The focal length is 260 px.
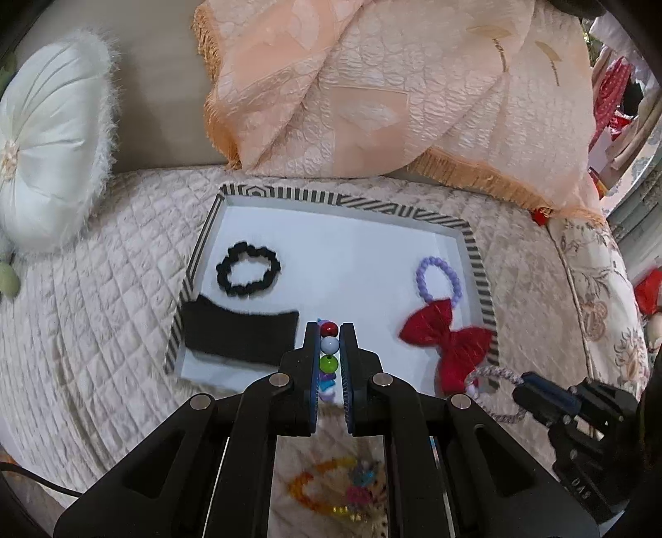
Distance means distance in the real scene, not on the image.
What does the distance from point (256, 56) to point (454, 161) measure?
0.31 m

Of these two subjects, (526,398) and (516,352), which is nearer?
(526,398)

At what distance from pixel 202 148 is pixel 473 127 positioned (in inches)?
16.61

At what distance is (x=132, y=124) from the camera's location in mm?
280

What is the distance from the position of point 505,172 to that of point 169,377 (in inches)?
22.21

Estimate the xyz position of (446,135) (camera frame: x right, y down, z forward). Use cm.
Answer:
(16.7, -19.2, 29.4)

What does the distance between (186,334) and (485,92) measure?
0.46m

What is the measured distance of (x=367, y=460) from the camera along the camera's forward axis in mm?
191

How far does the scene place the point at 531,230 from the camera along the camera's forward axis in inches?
15.88

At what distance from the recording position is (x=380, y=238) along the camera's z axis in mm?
314

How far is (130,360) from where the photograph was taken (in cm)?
20.4

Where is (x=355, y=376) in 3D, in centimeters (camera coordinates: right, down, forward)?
(1.0, 3.7, 8.4)

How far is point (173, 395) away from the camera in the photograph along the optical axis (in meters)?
0.20

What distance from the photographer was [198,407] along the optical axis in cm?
6.2

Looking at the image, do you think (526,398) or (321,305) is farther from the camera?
(321,305)

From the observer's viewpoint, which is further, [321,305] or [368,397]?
[321,305]

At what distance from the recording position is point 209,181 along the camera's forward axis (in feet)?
1.12
